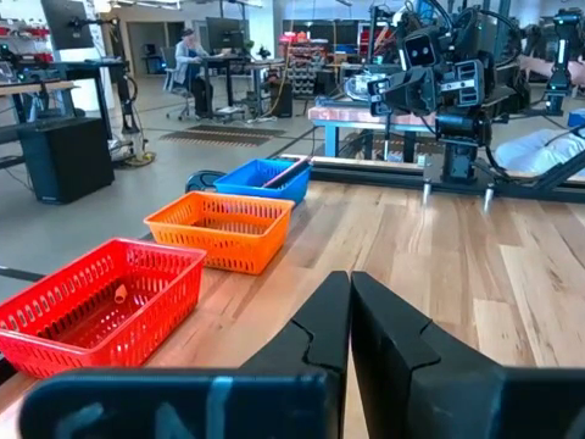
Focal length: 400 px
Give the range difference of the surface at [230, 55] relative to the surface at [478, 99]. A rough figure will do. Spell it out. fourteen feet
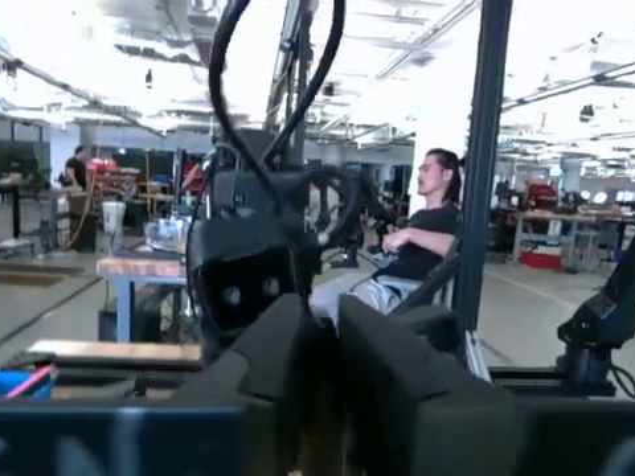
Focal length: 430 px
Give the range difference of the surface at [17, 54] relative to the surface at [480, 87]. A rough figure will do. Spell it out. eleven feet
